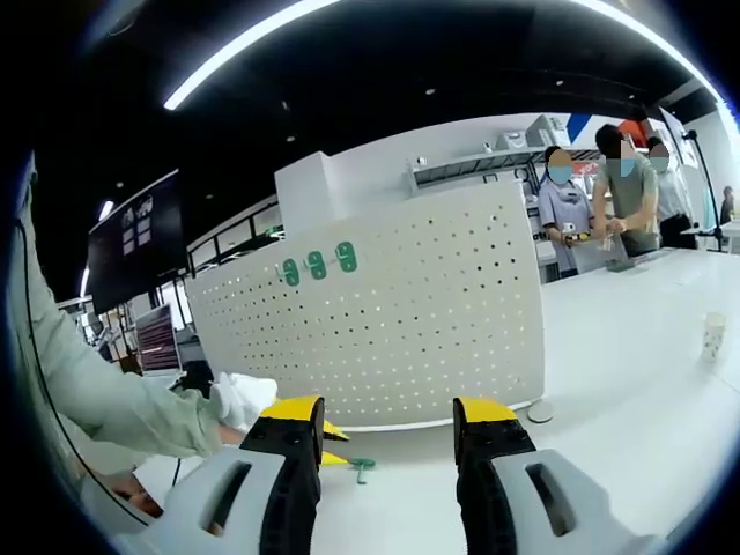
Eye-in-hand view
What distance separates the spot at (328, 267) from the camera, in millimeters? 366 millimeters, roughly.
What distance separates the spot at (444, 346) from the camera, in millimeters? 350 millimeters, roughly.
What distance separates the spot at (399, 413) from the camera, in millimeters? 384 millimeters, roughly.
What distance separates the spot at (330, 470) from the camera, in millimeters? 306 millimeters, roughly.
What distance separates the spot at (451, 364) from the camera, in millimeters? 352 millimeters, roughly.
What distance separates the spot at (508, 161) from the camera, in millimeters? 2209 millimeters, roughly.
